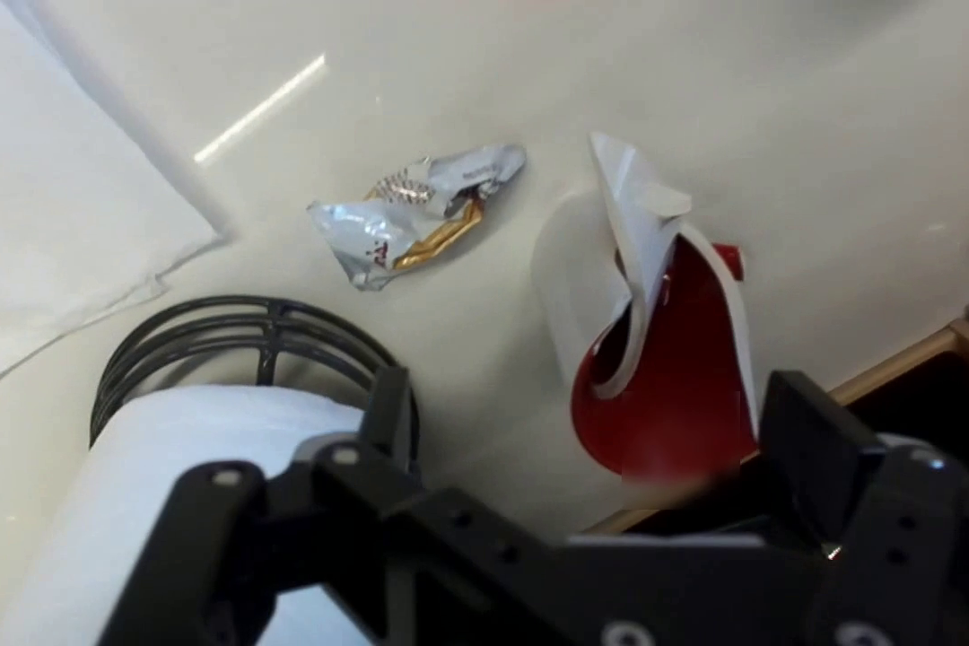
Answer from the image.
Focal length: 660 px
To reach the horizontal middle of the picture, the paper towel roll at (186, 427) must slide right.
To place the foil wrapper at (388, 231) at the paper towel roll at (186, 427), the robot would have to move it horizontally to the left in the image.
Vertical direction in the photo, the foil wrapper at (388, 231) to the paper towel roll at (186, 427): down.
